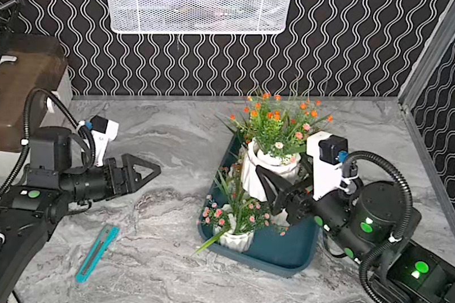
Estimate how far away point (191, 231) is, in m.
0.964
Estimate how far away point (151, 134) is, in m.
1.141
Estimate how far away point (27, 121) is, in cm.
62.5
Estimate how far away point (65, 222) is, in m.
0.979
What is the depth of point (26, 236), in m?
0.537
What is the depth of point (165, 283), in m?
0.890
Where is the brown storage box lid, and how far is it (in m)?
(9, 115), 0.926 m
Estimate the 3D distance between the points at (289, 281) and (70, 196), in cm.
50.4
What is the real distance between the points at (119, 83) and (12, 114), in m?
0.379
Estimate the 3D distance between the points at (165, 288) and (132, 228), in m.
0.161
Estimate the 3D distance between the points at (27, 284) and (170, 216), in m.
0.337
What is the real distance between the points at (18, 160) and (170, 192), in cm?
46.1
